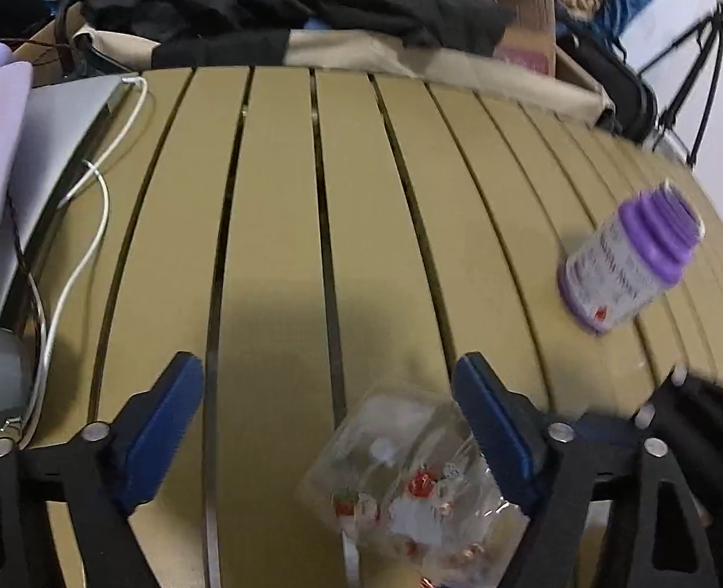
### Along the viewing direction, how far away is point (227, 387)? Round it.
About 16 cm from the camera.

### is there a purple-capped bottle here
Yes.

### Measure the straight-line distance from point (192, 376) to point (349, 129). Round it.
Looks like 23 cm.

